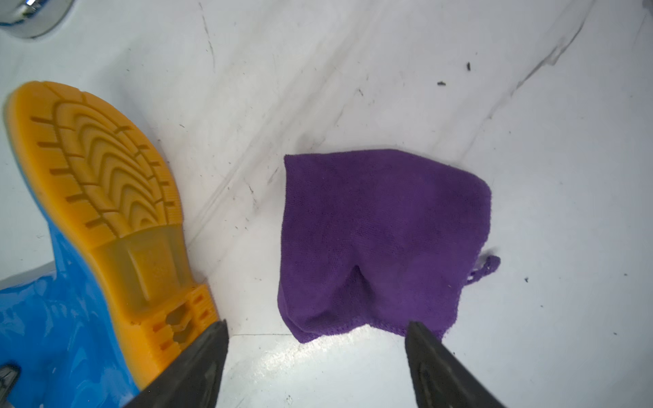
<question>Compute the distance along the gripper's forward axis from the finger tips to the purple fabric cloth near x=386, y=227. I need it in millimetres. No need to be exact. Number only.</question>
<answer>66</answer>
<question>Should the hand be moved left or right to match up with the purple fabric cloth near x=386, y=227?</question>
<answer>right</answer>
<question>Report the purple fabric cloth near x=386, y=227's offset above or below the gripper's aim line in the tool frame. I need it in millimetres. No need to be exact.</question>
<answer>up: 8</answer>
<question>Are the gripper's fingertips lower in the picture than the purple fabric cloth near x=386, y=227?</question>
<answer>yes</answer>
